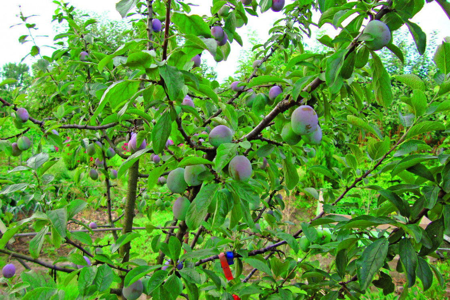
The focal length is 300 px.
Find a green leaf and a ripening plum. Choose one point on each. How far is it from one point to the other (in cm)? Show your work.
Green leaf: at (381, 82), depth ≈ 38.8 cm
Ripening plum: at (377, 35), depth ≈ 34.0 cm
Offset in the image plane ≈ 5.2 cm
Depth offset = 38.8 - 34.0 = 4.8 cm
Distance = sqrt(offset in the image plane^2 + depth offset^2) = sqrt(5.2^2 + 4.8^2) = 7.1 cm
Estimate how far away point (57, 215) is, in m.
0.482
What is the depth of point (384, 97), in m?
0.389
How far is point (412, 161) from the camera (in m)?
0.383
